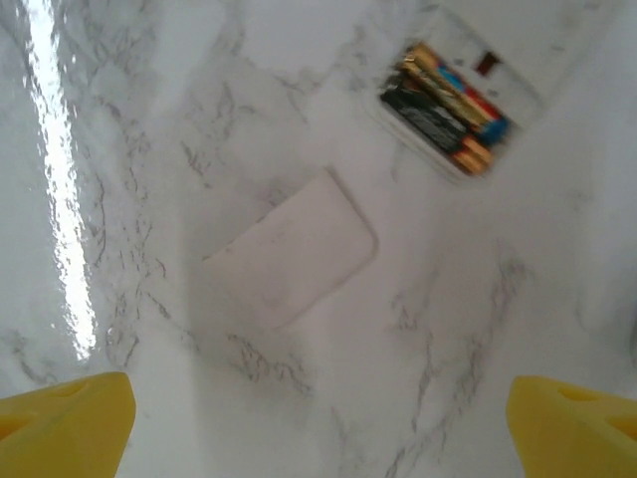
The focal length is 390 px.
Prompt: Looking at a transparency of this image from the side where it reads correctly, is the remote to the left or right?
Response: Right.

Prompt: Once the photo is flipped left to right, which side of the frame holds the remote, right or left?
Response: Left.

